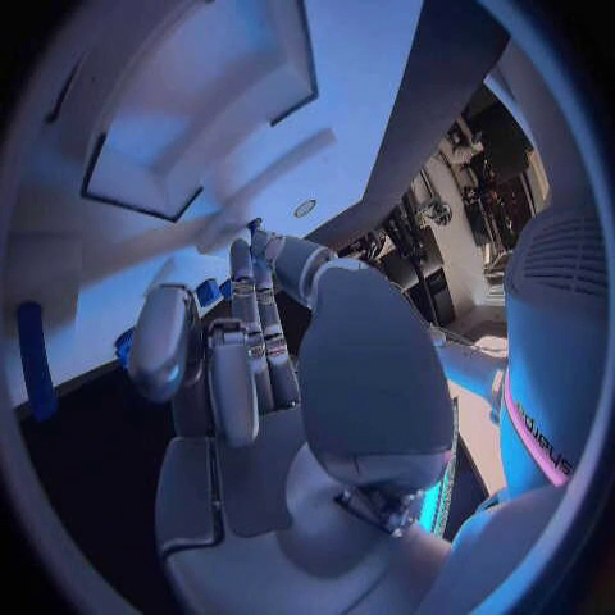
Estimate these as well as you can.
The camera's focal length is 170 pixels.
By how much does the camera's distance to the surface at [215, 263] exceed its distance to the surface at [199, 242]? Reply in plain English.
My estimate is 0.043 m.

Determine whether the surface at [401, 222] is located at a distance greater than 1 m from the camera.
No

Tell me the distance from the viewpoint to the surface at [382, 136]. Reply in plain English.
Somewhere near 0.109 m.

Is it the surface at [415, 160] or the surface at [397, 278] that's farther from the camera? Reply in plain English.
The surface at [397, 278] is farther.

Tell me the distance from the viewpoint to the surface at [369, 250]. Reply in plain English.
Roughly 1.399 m from the viewpoint.

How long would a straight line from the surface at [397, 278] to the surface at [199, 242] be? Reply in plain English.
Straight line: 1.506 m.

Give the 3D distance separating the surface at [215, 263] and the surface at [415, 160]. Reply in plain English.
Around 0.280 m.

